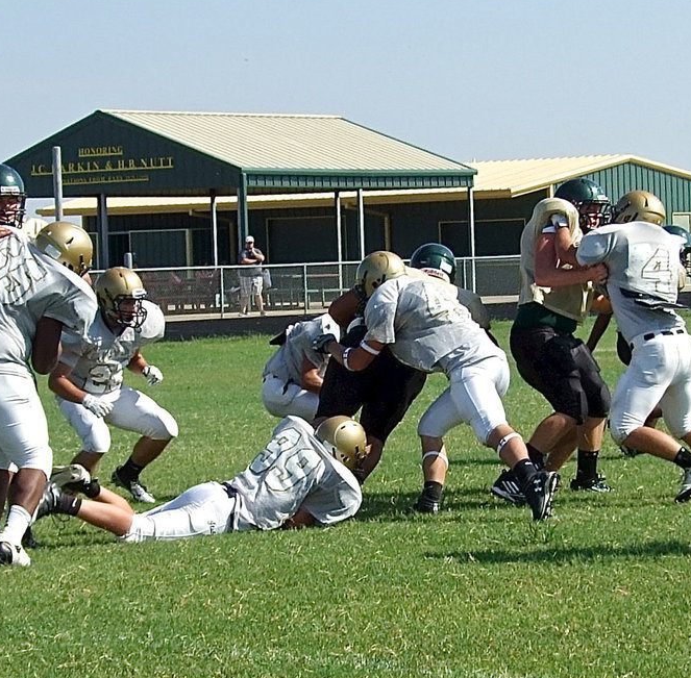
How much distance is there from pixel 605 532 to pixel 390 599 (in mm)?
3108

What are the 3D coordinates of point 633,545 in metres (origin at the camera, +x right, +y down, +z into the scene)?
(1.38, 0.99, 14.83)

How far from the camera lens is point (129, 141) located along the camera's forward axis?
7121 centimetres

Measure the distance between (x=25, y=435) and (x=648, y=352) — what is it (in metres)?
4.33

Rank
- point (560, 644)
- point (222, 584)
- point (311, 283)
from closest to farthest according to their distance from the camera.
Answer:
1. point (560, 644)
2. point (222, 584)
3. point (311, 283)

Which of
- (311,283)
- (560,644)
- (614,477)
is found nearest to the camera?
(560,644)

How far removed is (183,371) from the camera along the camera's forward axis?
45086mm

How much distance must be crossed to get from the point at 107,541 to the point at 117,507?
17.4 inches

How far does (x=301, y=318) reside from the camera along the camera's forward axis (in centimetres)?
5978

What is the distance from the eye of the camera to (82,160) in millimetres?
72517

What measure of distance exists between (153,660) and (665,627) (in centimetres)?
200

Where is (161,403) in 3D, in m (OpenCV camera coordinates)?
(-2.09, 0.73, 34.99)

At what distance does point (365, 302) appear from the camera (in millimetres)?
18706

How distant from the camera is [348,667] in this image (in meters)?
10.7

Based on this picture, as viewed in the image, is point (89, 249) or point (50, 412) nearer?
point (89, 249)

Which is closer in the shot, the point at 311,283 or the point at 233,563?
the point at 233,563

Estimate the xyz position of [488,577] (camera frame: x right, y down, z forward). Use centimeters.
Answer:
(62, 104, 1353)

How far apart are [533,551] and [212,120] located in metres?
64.6

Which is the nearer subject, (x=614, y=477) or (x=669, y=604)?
(x=669, y=604)

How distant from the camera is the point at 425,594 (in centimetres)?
1293

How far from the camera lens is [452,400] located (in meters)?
17.7

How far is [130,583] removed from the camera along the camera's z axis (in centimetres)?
1360

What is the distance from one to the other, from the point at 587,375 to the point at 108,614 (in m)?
6.57
